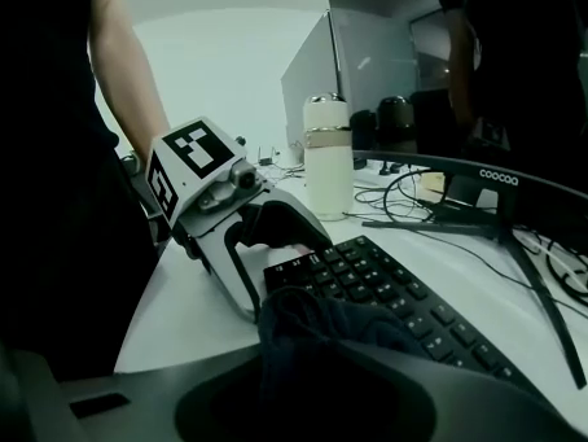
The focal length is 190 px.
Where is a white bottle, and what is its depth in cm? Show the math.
Location: (329, 162)
Edges: (304, 158), (351, 156)
Size in the image = sqrt((351 - 304)^2 + (158 - 156)^2) = 47 px
Actual size ≈ 7.5 cm
Distance from the camera = focal length * actual size / size in the image = 190 * 7.5 / 47 = 30.3 cm
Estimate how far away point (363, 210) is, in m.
0.365
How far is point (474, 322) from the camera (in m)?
0.127
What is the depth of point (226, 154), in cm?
16.5
